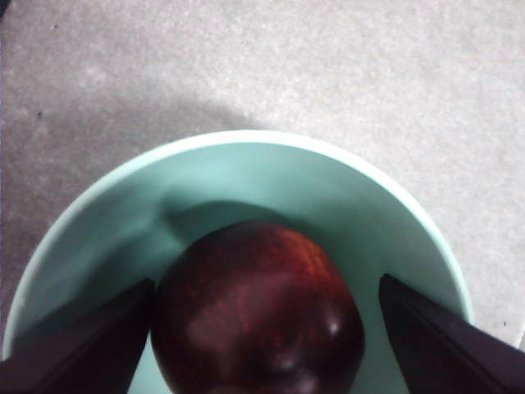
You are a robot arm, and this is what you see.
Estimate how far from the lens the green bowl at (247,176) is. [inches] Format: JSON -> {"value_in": 4.9}
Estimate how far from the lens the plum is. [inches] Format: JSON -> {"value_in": 3.7}
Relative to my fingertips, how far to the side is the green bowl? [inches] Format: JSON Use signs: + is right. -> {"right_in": -0.3}
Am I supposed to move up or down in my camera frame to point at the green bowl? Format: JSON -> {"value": "up"}
